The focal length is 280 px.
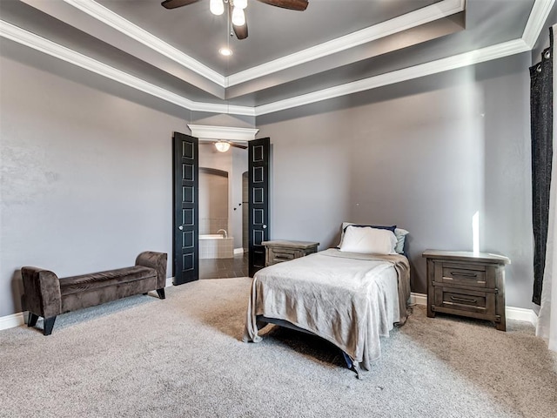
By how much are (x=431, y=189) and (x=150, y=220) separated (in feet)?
13.1

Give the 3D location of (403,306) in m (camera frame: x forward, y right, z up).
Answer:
(2.97, 1.32, -1.02)

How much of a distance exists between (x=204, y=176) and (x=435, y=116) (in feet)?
22.1

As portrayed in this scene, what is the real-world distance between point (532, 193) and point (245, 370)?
3.30 meters

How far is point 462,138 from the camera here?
11.1 ft

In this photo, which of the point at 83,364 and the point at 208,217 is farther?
the point at 208,217

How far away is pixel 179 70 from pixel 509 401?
4.76m

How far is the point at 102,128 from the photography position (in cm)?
370

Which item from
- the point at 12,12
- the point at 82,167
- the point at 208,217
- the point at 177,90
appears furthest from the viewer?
the point at 208,217

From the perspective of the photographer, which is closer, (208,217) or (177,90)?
(177,90)

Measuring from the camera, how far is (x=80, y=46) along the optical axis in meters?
3.21

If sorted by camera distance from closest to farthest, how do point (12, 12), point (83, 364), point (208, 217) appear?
point (83, 364)
point (12, 12)
point (208, 217)

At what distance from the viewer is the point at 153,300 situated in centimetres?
376

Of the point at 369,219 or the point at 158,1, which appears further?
the point at 369,219

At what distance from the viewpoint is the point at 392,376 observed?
1985 millimetres

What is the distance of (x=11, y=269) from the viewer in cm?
289

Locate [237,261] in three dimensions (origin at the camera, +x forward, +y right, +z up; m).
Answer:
(6.76, -0.99, -1.26)

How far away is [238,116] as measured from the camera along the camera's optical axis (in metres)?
5.24

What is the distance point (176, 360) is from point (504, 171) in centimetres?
379

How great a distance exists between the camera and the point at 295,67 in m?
3.97

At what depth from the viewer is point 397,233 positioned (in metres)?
3.62

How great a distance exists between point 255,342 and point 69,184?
112 inches

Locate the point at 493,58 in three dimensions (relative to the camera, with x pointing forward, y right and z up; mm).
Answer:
(3193, 2434, 1703)
